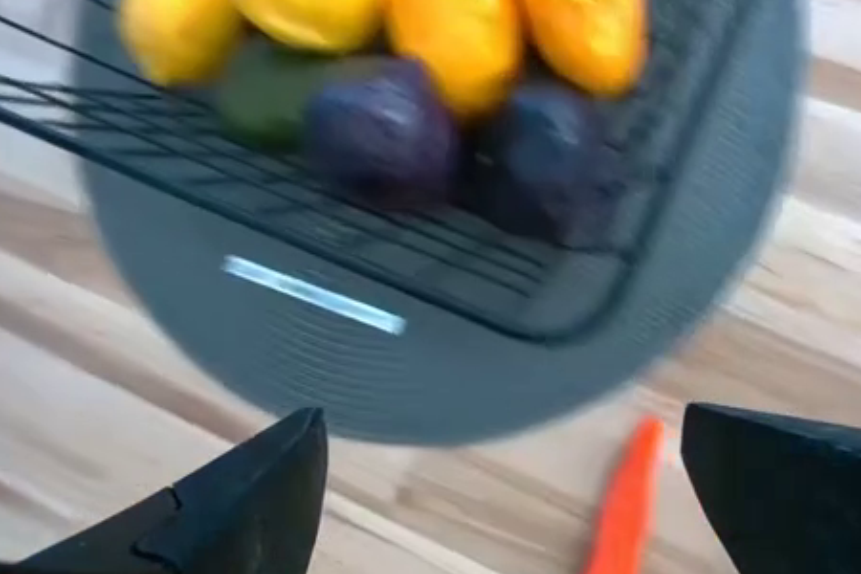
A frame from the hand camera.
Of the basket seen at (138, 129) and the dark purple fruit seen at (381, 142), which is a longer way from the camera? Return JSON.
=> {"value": "basket"}
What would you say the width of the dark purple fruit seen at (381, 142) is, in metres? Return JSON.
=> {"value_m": 0.057}
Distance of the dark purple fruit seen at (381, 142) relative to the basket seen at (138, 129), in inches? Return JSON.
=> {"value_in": 7.5}
